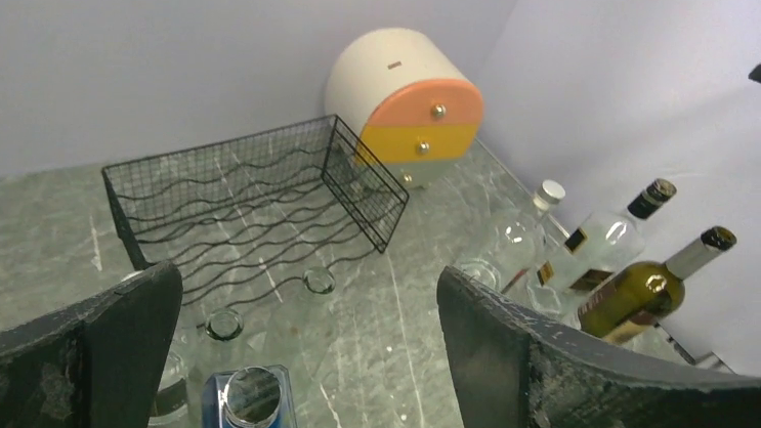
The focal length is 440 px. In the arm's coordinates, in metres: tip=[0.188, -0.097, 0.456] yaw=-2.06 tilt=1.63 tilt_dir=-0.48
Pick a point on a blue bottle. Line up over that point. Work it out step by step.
Blue bottle: pixel (249, 419)
Spot straight below the gripper: (255, 422)
Gap right in the image ≈ -0.004 m
Gap up in the image ≈ 0.001 m
Image right, in the arm's axes = (cos(yaw), sin(yaw)) = (cos(-2.06), sin(-2.06)) = (-0.470, -0.883)
Image up, in the arm's axes = (-sin(yaw), cos(yaw)) = (0.883, -0.470)
Move = gap right × image right + gap up × image up = -0.004 × (-0.470, -0.883) + 0.001 × (0.883, -0.470) = (0.003, 0.003) m
Goal = tip + move = (0.188, -0.097) + (0.003, 0.003) = (0.191, -0.094) m
Length of the move = √(0.003² + 0.003²) = 0.004 m
Lined up before the move (within 0.02 m)? 0.004 < 0.02, so yes
